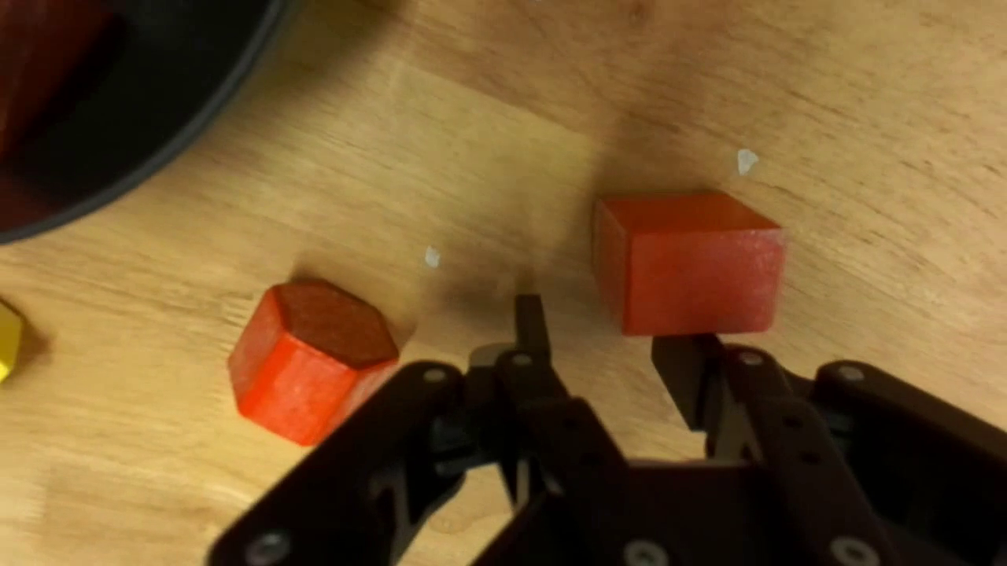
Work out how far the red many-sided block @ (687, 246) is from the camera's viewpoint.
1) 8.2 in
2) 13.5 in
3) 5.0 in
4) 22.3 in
3)

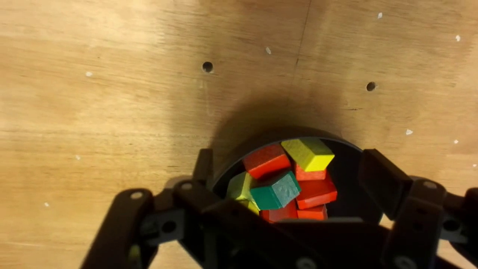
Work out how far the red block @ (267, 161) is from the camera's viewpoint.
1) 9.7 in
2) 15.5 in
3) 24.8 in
1)

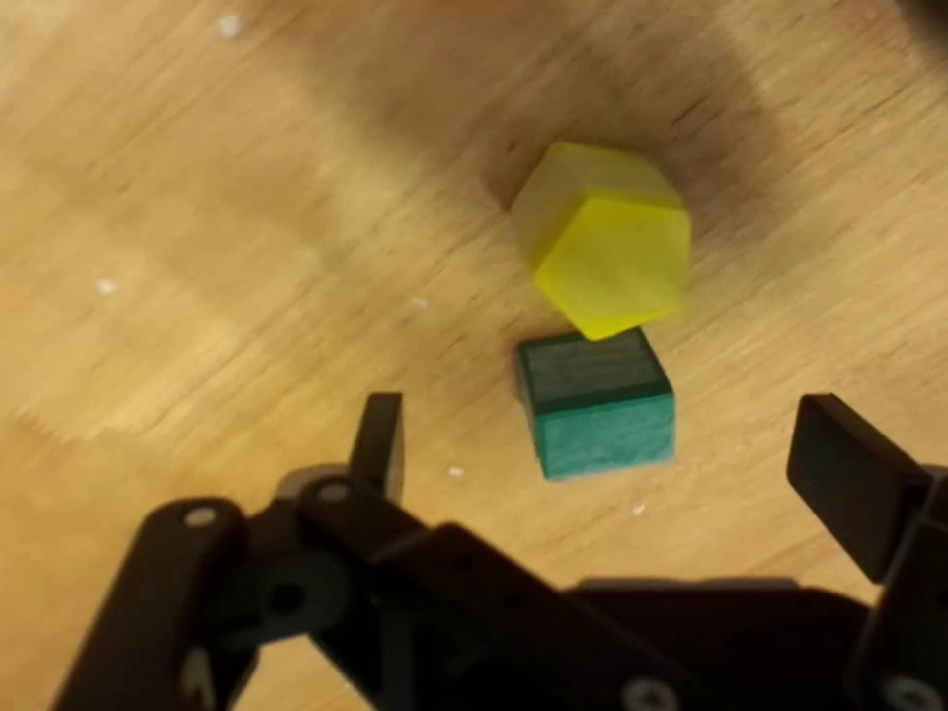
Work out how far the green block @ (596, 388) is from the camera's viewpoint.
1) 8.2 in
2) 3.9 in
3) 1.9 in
1)

